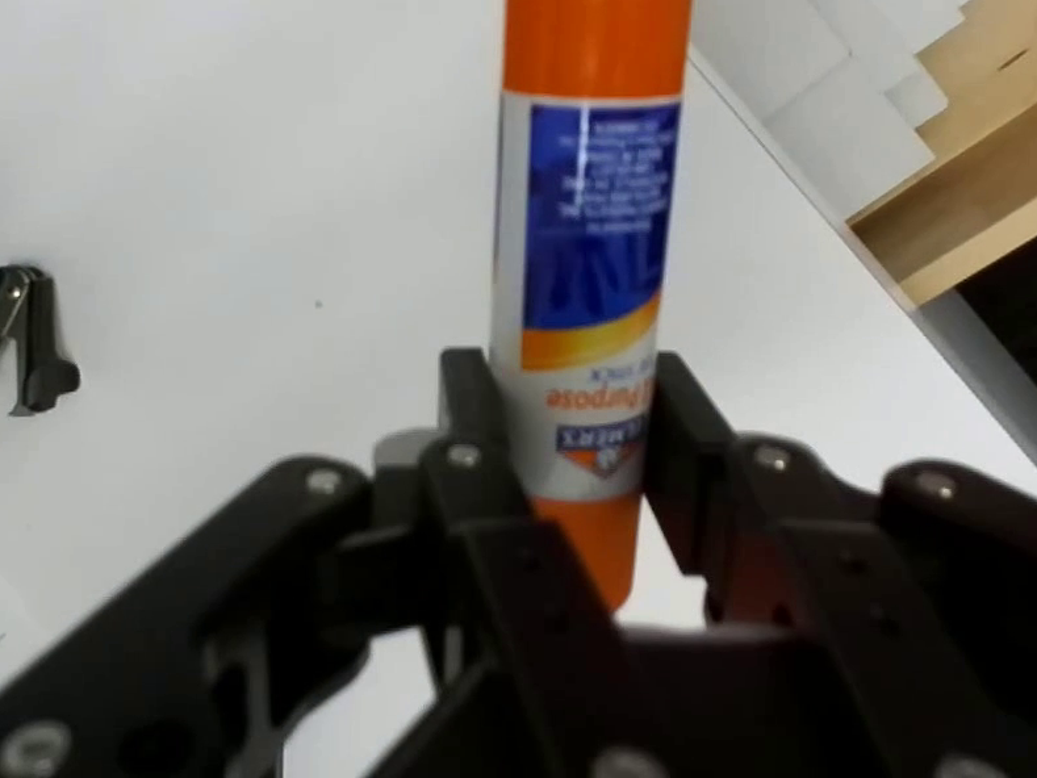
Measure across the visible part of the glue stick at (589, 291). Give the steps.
True span ≈ 2.6 cm
Edge pixels: (491, 286), (662, 296)
Apparent span = √((662 − 491)² + (296 − 286)²) = 171 px
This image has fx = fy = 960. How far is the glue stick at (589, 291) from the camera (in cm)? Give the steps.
Depth = focal length × true span / apparent span = 960 × 2.6 / 171 = 14.6 cm
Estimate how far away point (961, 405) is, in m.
0.293
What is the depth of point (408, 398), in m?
0.346
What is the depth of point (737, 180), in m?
0.285
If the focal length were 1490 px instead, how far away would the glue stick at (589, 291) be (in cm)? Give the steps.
Depth = focal length × true span / apparent span = 1490 × 2.6 / 171 = 22.7 cm
